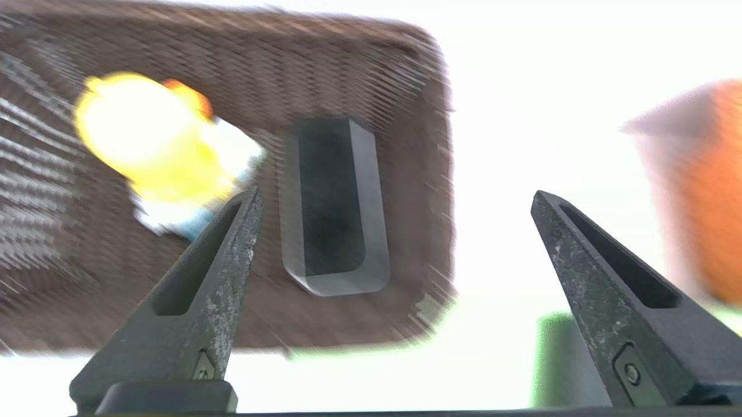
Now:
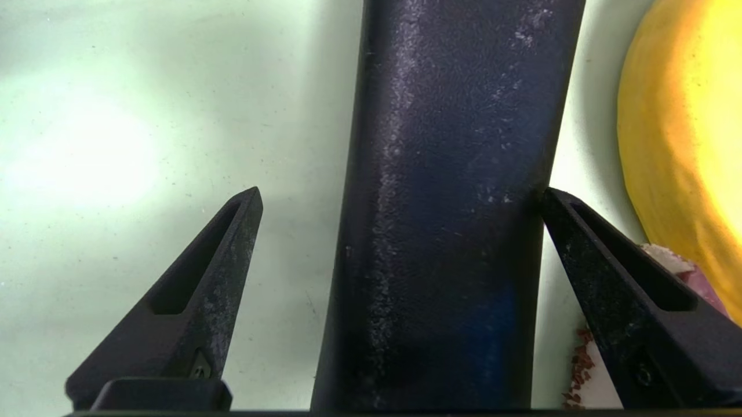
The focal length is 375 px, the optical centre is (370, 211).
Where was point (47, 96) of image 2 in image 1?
[380, 360]
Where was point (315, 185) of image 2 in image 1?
out of view
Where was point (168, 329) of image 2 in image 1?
on the gripper
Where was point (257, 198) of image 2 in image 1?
on the gripper
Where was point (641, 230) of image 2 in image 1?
out of view
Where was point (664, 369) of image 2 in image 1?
on the gripper
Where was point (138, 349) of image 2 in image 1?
on the gripper
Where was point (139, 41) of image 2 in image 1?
[432, 337]
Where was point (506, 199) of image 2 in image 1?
out of view
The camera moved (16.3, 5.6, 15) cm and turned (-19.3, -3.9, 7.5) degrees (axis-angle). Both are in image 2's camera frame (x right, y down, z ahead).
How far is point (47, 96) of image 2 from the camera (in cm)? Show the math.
Match in image 1: (380, 360)
Lens distortion: small
Without the rotation = (380, 360) rotated by (19.3, 3.9, -7.5) degrees = (414, 223)
Disparity in x = 414 − 47 = 367 px
Pixels from centre = 414 − 370 = 44 px
Depth = (focal length × move right − pixels from centre × move ahead) ÷ disparity = (375 × 16.3 − 44 × 15) ÷ 367 = (6112.5 − 660) ÷ 367 = 5452.5 ÷ 367 = 14.9 cm
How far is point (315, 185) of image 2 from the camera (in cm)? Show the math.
Match in image 1: out of view, so can't triangulate
Estimated depth ≈ 14.4 cm
